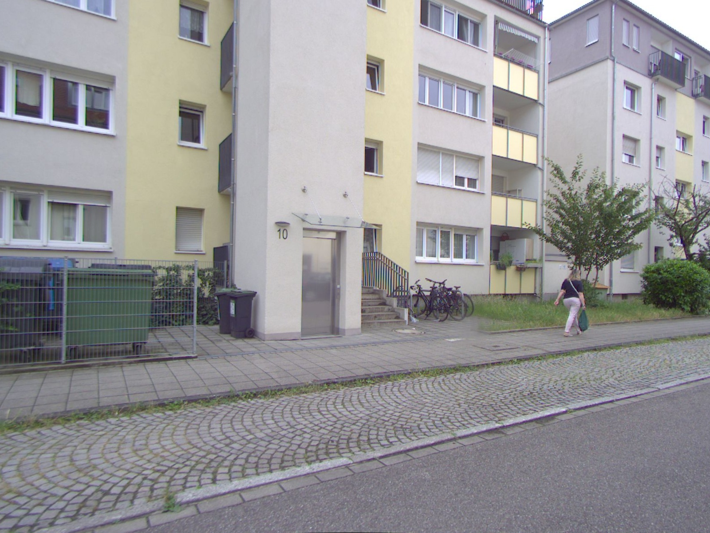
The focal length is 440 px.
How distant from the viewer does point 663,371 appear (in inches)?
285

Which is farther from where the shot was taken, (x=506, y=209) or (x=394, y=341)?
(x=506, y=209)

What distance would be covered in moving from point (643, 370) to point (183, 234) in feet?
35.9

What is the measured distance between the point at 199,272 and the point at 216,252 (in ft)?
3.61

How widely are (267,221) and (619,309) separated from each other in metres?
12.9

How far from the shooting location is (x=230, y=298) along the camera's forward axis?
8.86 m

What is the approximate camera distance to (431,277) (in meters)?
16.4

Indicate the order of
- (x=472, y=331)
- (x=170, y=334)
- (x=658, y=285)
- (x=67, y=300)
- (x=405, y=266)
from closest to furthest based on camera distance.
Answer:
(x=67, y=300) < (x=170, y=334) < (x=472, y=331) < (x=405, y=266) < (x=658, y=285)

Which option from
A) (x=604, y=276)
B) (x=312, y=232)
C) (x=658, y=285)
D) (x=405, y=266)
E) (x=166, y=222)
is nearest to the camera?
(x=312, y=232)

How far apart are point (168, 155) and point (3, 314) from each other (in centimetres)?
665

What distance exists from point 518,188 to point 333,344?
14.1 metres

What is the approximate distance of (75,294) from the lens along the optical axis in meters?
6.34

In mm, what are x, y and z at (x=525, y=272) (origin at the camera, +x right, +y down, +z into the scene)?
(7536, 263, 19297)

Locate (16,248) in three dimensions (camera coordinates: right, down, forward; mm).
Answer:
(-7686, -399, 9919)

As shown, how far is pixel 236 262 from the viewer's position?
1018 centimetres

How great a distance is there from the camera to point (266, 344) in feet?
27.2

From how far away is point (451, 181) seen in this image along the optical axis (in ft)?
56.8

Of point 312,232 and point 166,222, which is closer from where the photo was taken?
point 312,232

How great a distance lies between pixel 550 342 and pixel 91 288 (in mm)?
8671

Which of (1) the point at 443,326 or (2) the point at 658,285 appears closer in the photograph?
(1) the point at 443,326

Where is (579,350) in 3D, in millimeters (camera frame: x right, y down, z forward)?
(4676, 1673, 9084)

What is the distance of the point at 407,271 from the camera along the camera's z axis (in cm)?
1578

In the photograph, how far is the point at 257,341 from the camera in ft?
28.1
